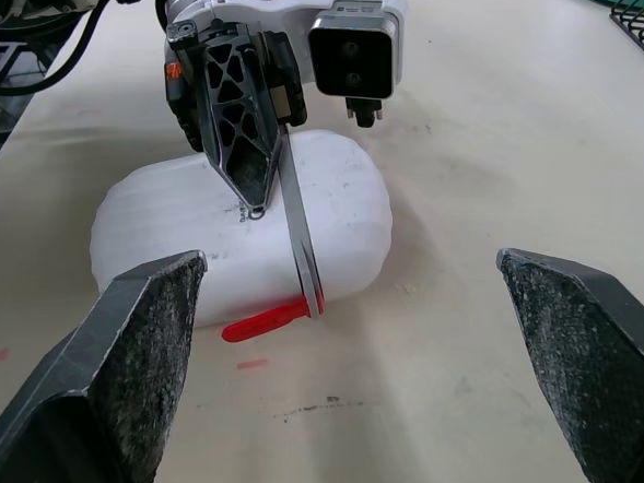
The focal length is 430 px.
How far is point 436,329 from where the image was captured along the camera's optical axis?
0.164 m

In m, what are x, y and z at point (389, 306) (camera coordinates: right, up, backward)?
(0.027, -0.026, -0.170)

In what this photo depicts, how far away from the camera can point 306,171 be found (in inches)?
6.49

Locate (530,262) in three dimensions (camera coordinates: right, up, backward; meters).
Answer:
(0.043, -0.004, -0.090)

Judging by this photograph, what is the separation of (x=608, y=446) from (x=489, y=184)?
0.659 feet

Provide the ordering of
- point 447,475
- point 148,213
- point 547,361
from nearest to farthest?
1. point 547,361
2. point 447,475
3. point 148,213

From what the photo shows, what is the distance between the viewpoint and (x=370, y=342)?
0.156m

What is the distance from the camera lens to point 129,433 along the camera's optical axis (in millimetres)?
63

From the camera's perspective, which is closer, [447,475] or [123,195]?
[447,475]

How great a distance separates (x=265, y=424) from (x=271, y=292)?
43 mm

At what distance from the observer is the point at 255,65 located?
16.8cm

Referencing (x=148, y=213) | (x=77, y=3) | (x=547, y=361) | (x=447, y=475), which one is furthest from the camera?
(x=77, y=3)

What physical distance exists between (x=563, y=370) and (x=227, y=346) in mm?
106

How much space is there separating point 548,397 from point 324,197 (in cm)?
9.7

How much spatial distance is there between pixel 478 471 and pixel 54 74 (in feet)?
1.154

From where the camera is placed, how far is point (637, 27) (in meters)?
0.420

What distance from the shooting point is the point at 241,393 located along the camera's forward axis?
0.138 m

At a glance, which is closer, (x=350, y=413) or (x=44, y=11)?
(x=350, y=413)

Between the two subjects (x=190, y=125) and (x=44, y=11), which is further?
(x=44, y=11)

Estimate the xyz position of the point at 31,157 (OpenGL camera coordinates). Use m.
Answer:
(-0.170, 0.049, -0.243)

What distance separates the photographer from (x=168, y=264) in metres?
0.085

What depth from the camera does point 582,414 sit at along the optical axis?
0.073 metres
